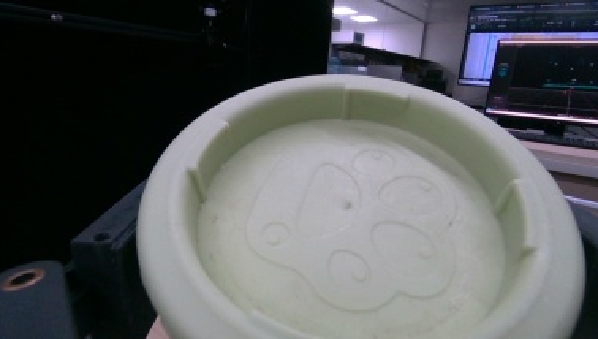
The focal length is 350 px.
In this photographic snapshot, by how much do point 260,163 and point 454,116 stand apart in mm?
57

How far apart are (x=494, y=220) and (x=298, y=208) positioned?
49 mm

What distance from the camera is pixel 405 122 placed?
4.45 inches

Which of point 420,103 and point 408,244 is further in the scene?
point 420,103

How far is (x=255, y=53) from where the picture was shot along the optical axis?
4.661 feet

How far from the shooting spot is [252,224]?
8.5cm

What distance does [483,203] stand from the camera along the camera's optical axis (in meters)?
0.088

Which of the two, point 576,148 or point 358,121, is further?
point 576,148

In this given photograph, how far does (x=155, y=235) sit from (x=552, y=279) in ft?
0.248

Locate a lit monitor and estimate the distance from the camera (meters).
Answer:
(560, 75), 1.443 meters

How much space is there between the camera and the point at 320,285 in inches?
2.94

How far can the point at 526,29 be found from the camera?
337.0 centimetres

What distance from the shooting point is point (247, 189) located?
9.1 centimetres

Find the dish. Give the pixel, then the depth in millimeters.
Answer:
(353, 216), 87 millimeters

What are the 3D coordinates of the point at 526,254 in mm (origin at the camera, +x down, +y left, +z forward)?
(17, -46, 69)

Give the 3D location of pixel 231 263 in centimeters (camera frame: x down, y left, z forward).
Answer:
(2.1, 1.5, 7.8)

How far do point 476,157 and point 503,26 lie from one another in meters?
4.240

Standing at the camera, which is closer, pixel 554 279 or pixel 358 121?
pixel 554 279

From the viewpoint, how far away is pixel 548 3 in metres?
3.228
